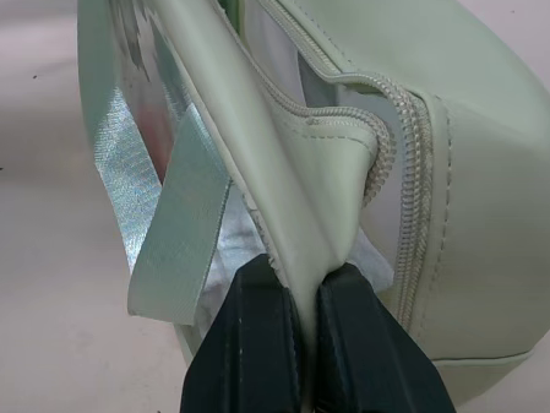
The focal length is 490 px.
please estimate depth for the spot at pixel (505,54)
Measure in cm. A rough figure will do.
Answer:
It's roughly 12 centimetres from the lens.
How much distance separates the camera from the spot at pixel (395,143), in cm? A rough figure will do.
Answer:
The spot at pixel (395,143) sits about 10 centimetres away.
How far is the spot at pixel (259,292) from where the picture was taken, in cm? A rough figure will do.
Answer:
It's about 7 centimetres away.
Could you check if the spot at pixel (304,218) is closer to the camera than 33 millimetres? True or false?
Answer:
False.
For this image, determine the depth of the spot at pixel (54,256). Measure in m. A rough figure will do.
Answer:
Roughly 0.24 metres from the viewpoint.
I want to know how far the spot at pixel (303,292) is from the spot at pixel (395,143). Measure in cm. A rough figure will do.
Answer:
About 4 centimetres apart.
